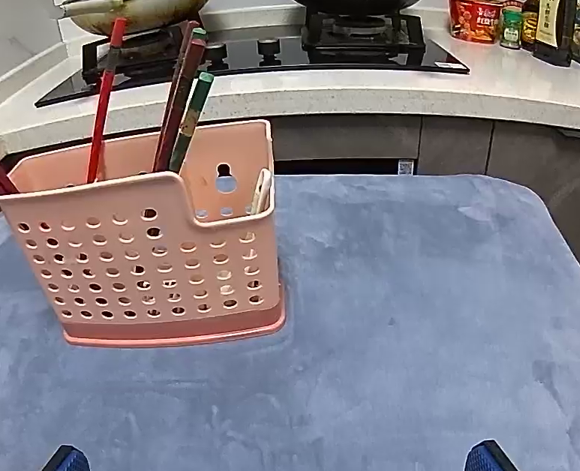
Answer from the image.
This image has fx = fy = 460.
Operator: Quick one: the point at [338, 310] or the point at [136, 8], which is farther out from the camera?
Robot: the point at [136, 8]
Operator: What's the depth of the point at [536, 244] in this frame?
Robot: 16.5 inches
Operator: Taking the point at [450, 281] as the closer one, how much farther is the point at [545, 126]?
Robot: 11.1 inches
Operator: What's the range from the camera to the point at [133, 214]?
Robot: 10.7 inches
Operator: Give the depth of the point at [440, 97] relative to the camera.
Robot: 25.2 inches
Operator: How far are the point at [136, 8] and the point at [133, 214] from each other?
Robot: 25.5 inches
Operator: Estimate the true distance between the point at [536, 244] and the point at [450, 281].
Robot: 4.7 inches
